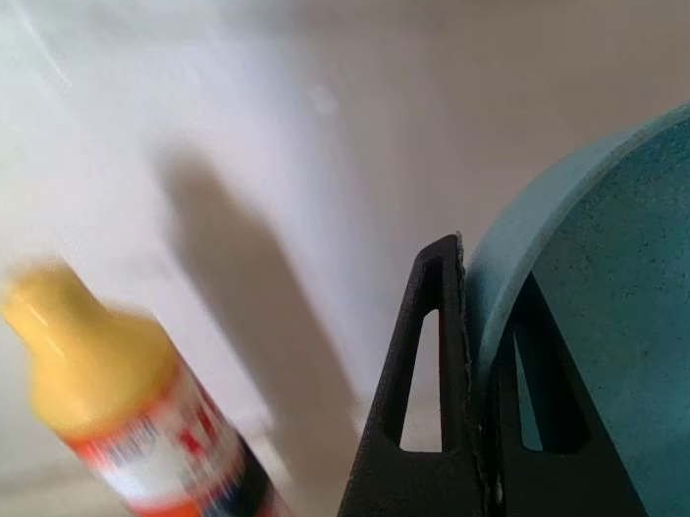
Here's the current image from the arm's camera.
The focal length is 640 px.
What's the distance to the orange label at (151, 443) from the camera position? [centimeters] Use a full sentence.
Relative to the camera, the orange label at (151, 443) sits at a depth of 25.3 centimeters.

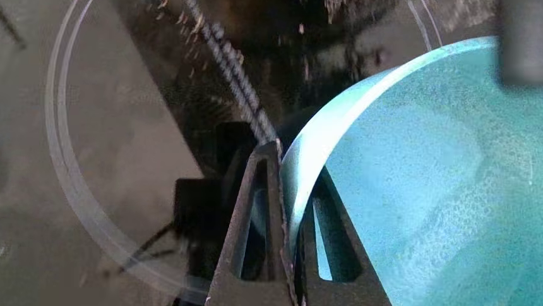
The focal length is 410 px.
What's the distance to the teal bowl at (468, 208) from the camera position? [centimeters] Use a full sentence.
Relative to the camera, the teal bowl at (468, 208) sits at a depth of 18.9 centimeters.

